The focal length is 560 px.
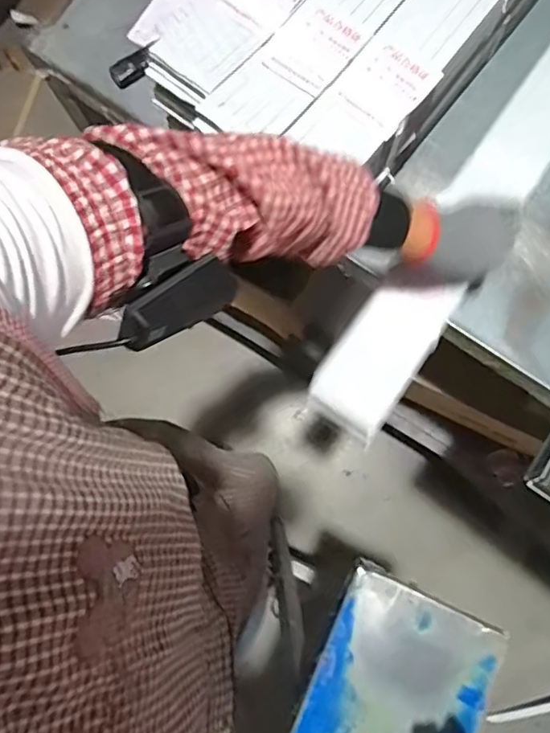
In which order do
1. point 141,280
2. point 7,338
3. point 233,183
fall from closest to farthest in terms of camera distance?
1. point 7,338
2. point 141,280
3. point 233,183

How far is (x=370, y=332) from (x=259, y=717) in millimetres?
1021

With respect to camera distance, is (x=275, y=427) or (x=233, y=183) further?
(x=275, y=427)

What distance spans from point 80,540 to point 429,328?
15.87 inches

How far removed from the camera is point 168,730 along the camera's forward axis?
33.6cm

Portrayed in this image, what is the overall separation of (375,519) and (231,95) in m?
1.181

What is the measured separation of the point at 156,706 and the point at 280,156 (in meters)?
0.335

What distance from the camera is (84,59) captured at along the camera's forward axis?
0.731 meters

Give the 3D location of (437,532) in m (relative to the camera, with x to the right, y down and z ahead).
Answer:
(0.418, 0.413, 1.427)

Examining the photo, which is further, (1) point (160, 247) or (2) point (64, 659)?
(1) point (160, 247)

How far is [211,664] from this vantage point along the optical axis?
1.394 ft

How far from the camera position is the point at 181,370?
142.4 centimetres

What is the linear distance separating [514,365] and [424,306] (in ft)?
0.556

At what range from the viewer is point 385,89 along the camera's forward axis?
0.523m

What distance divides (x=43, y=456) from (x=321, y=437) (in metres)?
1.232

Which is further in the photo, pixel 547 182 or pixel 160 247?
pixel 547 182

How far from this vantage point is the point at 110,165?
0.913 ft

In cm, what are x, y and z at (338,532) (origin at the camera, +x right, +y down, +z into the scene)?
(16.8, 41.2, 146.2)

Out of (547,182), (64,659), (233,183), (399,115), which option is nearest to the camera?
(64,659)

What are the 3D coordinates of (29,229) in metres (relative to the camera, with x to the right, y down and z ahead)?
(-0.101, -0.059, 0.240)

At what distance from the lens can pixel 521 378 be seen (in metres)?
0.677

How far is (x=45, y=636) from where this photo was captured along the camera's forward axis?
0.826 feet

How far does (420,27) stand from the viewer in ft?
1.742
